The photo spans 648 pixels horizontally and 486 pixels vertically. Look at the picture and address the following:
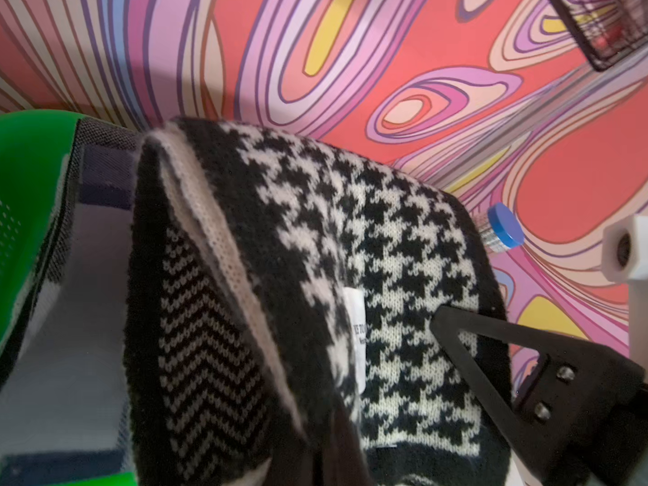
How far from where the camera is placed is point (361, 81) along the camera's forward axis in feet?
1.334

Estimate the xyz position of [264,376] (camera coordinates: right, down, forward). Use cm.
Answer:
(-1.6, 3.4, 8.2)

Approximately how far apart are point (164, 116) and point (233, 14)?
0.441 feet

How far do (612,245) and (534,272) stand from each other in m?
0.459

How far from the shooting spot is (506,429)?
6.67 inches

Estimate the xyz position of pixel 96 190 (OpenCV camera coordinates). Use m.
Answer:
(-0.150, -0.033, 0.197)

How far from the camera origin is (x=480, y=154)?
65.8 centimetres

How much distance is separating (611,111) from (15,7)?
2.530ft

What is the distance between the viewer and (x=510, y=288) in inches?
25.03

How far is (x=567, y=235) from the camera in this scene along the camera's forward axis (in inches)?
22.09

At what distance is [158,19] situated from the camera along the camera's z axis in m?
0.263

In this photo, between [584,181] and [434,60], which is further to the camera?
[584,181]

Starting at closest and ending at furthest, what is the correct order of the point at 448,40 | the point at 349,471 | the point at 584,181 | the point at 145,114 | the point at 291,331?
1. the point at 349,471
2. the point at 291,331
3. the point at 145,114
4. the point at 448,40
5. the point at 584,181

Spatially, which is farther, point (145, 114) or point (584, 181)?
point (584, 181)

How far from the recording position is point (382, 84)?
424mm

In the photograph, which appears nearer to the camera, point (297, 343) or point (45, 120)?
point (297, 343)

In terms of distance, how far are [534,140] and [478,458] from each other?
1.962ft

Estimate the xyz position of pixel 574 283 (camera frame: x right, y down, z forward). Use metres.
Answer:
(0.444, 0.067, 0.556)

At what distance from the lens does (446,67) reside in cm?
43.4

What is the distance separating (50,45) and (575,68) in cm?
72.8

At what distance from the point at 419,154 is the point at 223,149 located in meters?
0.573

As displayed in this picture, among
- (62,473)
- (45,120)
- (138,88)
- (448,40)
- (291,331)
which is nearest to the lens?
(291,331)

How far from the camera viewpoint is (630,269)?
180 mm
